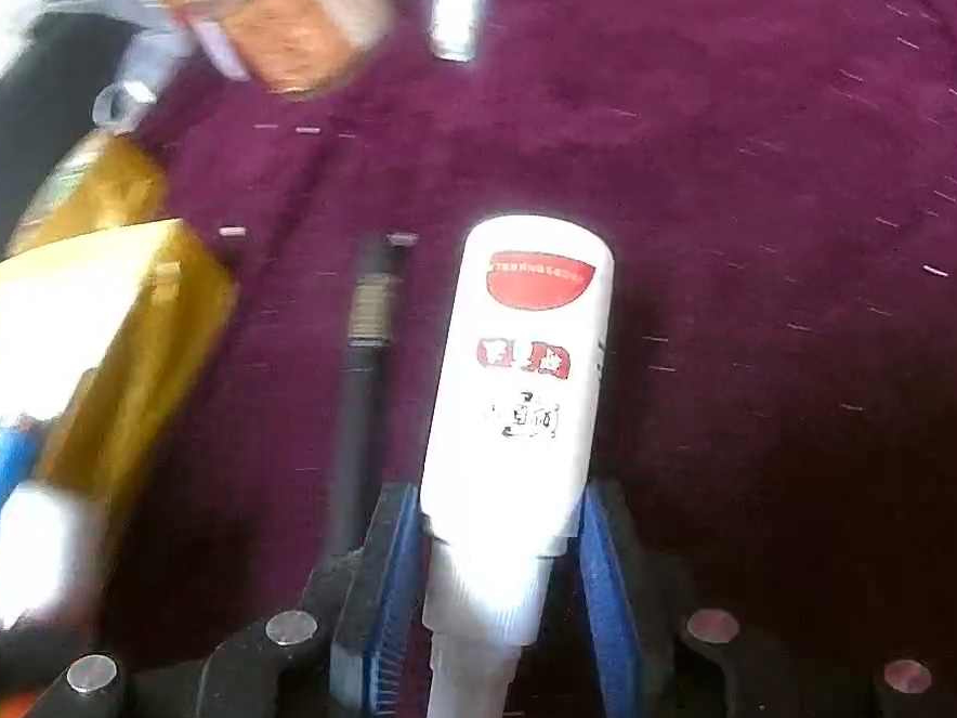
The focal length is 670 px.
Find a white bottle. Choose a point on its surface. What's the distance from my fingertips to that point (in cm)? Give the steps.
Where the fingertips would meet: pixel (496, 516), depth ~ 12.9 cm
White bottle: pixel (519, 386), depth ~ 11.1 cm
Forward = object depth - fingertip depth = 11.1 - 12.9 = -1.8 cm
Right of the fingertips ~ 0.4 cm
Down from the fingertips ~ -2.8 cm
Total distance = sqrt(forward**2 + right**2 + down**2) = sqrt((-1.8)**2 + 0.4**2 + (-2.8)**2) = 3.4 cm
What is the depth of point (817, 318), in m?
0.14
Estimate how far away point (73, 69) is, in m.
1.09
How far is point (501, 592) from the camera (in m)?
0.11
